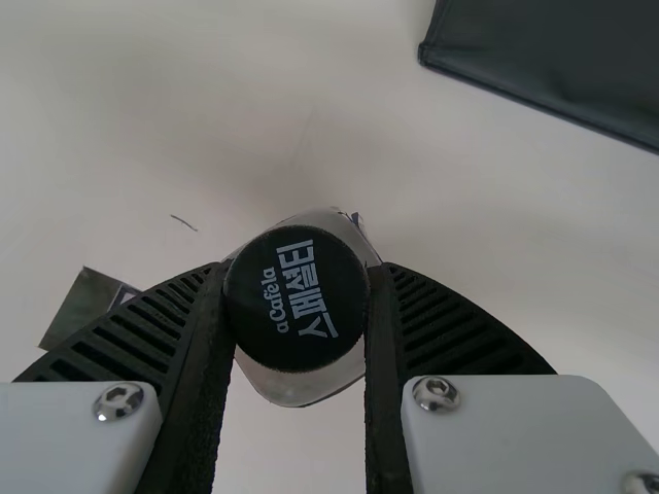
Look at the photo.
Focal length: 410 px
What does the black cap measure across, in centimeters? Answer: About 3.6 cm
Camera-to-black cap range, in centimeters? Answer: About 10.3 cm
